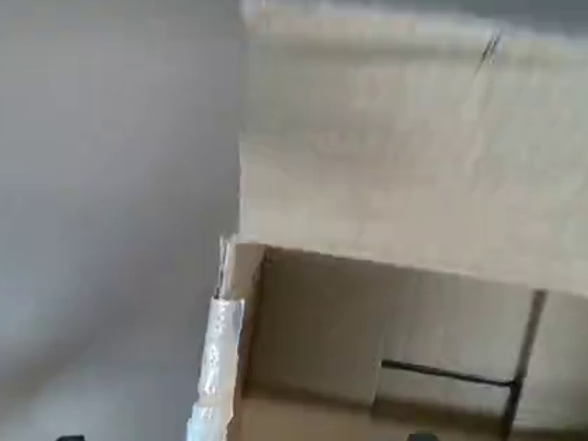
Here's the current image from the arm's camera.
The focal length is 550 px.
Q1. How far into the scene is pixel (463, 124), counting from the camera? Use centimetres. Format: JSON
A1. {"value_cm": 20}

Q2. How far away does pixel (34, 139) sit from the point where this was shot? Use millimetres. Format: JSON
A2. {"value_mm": 460}

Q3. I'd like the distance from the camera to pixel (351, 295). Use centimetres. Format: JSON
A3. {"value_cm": 46}

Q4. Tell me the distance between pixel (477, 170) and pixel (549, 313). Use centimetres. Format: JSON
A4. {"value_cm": 30}

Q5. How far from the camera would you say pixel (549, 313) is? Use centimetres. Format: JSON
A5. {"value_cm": 45}

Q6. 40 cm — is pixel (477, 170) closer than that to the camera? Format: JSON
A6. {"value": true}

